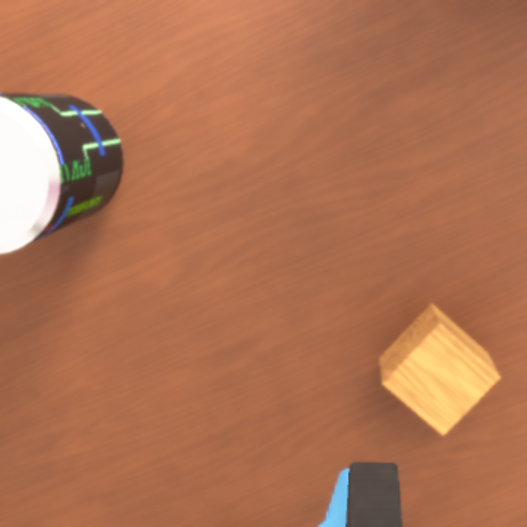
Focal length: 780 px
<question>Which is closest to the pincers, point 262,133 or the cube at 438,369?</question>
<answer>The cube at 438,369.</answer>
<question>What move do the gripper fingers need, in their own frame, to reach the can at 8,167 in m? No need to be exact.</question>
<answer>Left 0.18m / up 0.04m / forward 0.21m.</answer>
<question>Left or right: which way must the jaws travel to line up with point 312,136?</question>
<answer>Left.</answer>
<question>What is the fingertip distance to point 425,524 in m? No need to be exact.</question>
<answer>About 0.38m.</answer>
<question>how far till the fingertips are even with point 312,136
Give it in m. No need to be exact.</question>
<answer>About 0.32m.</answer>
